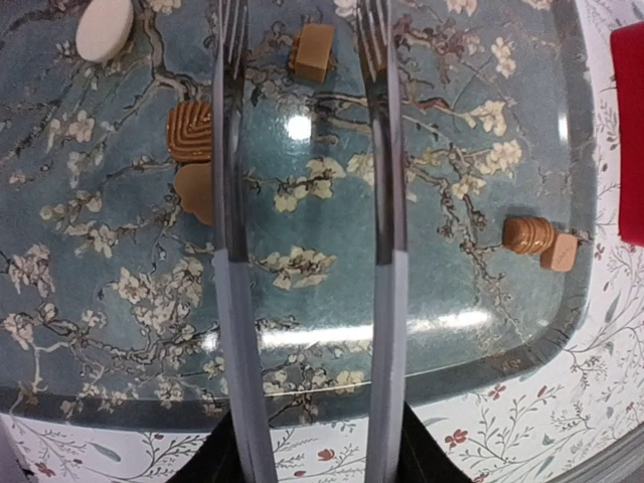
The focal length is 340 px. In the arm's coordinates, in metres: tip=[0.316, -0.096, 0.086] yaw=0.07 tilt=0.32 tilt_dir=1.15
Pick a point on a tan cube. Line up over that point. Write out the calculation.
Tan cube: at (314, 52)
Spot straight below the gripper: (297, 315)
Error right in the picture ≈ 0.007 m
Error up in the picture ≈ 0.119 m
Picture right, in the arm's axes = (cos(yaw), sin(yaw)) = (cos(0.07), sin(0.07)) = (0.998, 0.070)
Picture up, in the arm's axes = (-sin(yaw), cos(yaw)) = (-0.070, 0.998)
Move = error right × picture right + error up × picture up = 0.007 × (0.998, 0.070) + 0.119 × (-0.070, 0.998) = (-0.001, 0.119) m
Target = tip + move = (0.316, -0.096) + (-0.001, 0.119) = (0.315, 0.023) m
Length of the move = √((-0.001)² + 0.119²) = 0.119 m
Lined up before moving (within 0.02 m)? 0.119 ≥ 0.02, so no
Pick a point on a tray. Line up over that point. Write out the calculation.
Tray: at (564, 332)
Spot straight below the gripper: (297, 315)
Error right in the picture ≈ 0.181 m
Error up in the picture ≈ -0.032 m
Picture right, in the arm's axes = (cos(yaw), sin(yaw)) = (cos(0.07), sin(0.07)) = (0.998, 0.070)
Picture up, in the arm's axes = (-sin(yaw), cos(yaw)) = (-0.070, 0.998)
Move = error right × picture right + error up × picture up = 0.181 × (0.998, 0.070) + (-0.032) × (-0.070, 0.998) = (0.183, -0.019) m
Target = tip + move = (0.316, -0.096) + (0.183, -0.019) = (0.499, -0.115) m
Length of the move = √(0.183² + (-0.019)²) = 0.184 m
Lined up before moving (within 0.02 m)? 0.184 ≥ 0.02, so no
